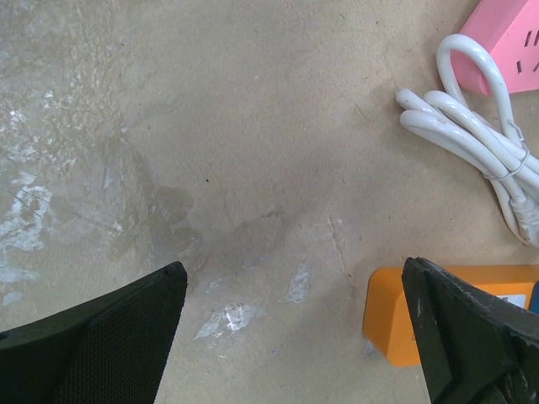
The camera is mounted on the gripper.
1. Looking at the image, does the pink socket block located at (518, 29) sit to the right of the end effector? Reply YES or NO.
YES
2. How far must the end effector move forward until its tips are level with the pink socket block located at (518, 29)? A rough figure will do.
4 in
